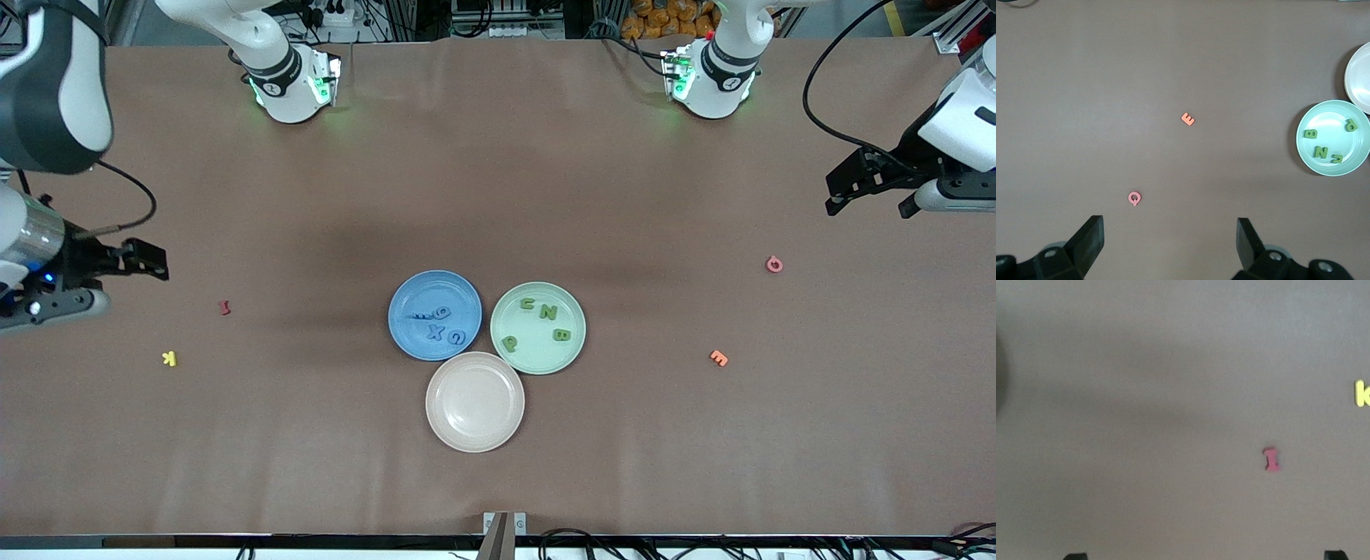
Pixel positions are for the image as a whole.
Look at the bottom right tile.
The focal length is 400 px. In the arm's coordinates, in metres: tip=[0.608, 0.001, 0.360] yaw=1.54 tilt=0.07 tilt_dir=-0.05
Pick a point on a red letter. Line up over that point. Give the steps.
Red letter: at (1272, 458)
Spot straight below the gripper: (1223, 404)
Gap right in the picture ≈ 0.065 m
Gap up in the picture ≈ -0.072 m
Picture right, in the arm's axes = (cos(yaw), sin(yaw)) = (cos(1.54), sin(1.54)) = (0.031, 1.000)
Picture up, in the arm's axes = (-sin(yaw), cos(yaw)) = (-1.000, 0.031)
Move = gap right * picture right + gap up * picture up = 0.065 * (0.031, 1.000) + (-0.072) * (-1.000, 0.031) = (0.074, 0.063) m
Goal = tip + move = (0.608, 0.001) + (0.074, 0.063) = (0.682, 0.064) m
Length of the move = sqrt(0.074^2 + 0.063^2) = 0.097 m
Already lined up (within 0.02 m)? 0.097 >= 0.02, so no
